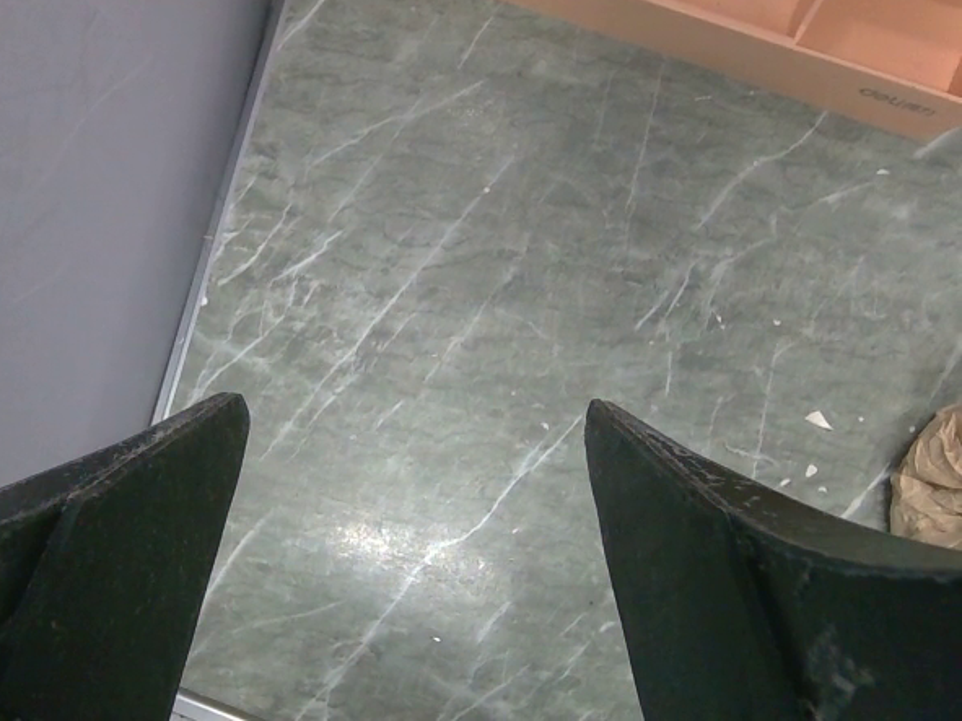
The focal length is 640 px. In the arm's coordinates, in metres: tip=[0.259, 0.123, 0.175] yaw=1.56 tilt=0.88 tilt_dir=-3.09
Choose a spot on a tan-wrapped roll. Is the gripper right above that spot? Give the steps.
Tan-wrapped roll: at (927, 480)
Going straight down, the gripper lands at: (475, 376)
Error right in the image ≈ 0.193 m
Error up in the image ≈ -0.042 m
Image right, in the arm's axes = (cos(yaw), sin(yaw)) = (cos(1.56), sin(1.56)) = (0.011, 1.000)
Image up, in the arm's axes = (-sin(yaw), cos(yaw)) = (-1.000, 0.011)
Move = error right × image right + error up × image up = 0.193 × (0.011, 1.000) + (-0.042) × (-1.000, 0.011) = (0.044, 0.193) m
Target = tip + move = (0.259, 0.123) + (0.044, 0.193) = (0.303, 0.316) m
Length of the move = √(0.044² + 0.193²) = 0.198 m
Lined up (within 0.02 m)? 0.198 ≥ 0.02, so no
